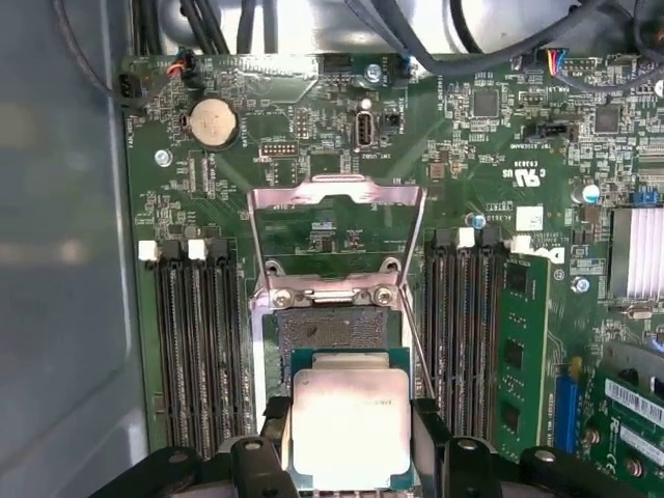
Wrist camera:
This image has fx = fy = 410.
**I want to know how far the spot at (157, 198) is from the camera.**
It's about 185 mm away.

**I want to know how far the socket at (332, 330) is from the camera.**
It's about 193 mm away.

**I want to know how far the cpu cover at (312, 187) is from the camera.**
It's about 138 mm away.

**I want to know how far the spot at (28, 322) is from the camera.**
It's about 121 mm away.

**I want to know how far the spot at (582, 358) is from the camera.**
It's about 199 mm away.

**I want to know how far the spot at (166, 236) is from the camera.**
It's about 188 mm away.

